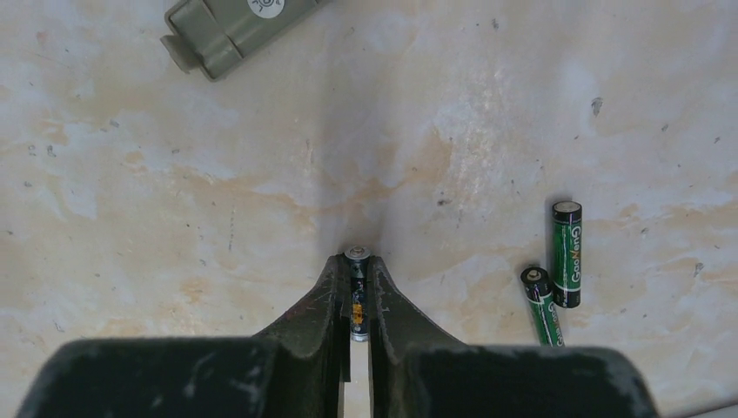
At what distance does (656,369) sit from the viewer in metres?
0.17

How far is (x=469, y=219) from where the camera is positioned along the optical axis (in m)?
0.14

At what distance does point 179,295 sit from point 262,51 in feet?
0.35

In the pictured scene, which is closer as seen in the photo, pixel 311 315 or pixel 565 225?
pixel 311 315

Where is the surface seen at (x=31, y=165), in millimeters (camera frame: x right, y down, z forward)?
(-126, -17, 139)

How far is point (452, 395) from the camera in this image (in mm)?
31

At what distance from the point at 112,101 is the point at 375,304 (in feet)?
0.37

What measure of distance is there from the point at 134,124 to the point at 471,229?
0.421ft

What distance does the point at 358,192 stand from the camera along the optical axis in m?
0.14

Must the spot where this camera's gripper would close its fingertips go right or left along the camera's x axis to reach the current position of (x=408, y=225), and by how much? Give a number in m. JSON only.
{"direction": "right", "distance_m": 0.019}

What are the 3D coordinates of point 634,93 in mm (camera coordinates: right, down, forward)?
(87, -39, 123)

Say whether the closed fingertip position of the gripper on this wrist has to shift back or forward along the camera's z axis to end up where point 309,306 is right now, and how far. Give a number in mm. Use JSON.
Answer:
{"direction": "back", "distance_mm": 56}

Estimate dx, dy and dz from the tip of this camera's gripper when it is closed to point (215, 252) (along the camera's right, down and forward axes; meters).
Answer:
(-0.059, -0.004, 0.004)

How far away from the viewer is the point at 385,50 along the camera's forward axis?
119 millimetres

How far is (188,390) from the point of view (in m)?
0.03

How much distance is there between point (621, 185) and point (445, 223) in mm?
65

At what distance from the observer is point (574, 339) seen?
0.544 ft

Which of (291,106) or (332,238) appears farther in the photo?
(332,238)

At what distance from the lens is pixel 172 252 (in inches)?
6.02

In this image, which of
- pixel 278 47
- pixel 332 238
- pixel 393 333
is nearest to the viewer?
pixel 393 333

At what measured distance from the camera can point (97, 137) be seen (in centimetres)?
13.4

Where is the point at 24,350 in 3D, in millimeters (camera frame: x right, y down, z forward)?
(-165, 67, 179)

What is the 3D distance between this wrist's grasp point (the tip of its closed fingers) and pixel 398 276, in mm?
18

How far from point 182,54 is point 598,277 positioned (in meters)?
0.17

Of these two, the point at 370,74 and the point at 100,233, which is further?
the point at 100,233

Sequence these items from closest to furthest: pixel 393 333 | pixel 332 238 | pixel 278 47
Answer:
pixel 393 333, pixel 278 47, pixel 332 238

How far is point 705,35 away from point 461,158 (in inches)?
3.20
